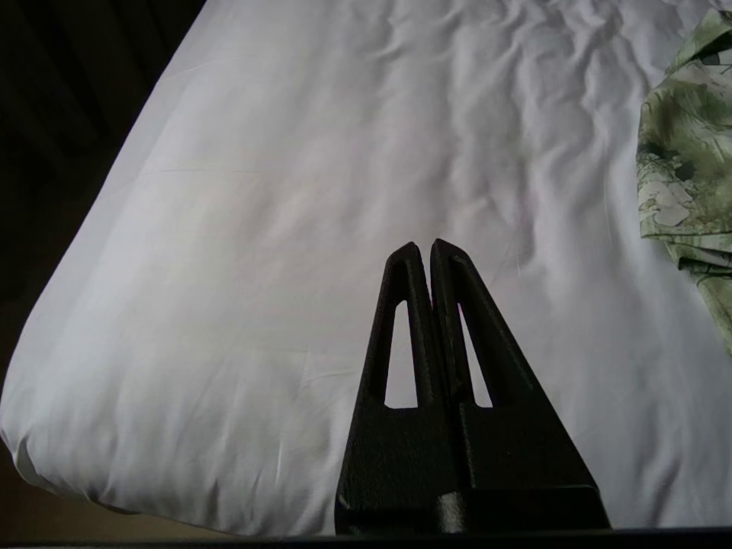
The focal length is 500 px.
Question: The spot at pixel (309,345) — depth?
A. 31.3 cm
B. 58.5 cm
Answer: A

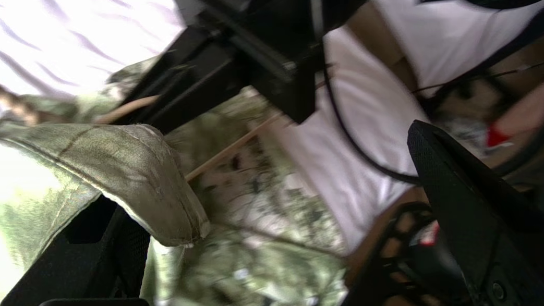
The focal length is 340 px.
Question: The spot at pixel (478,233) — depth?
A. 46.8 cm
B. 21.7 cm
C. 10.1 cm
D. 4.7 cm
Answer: C

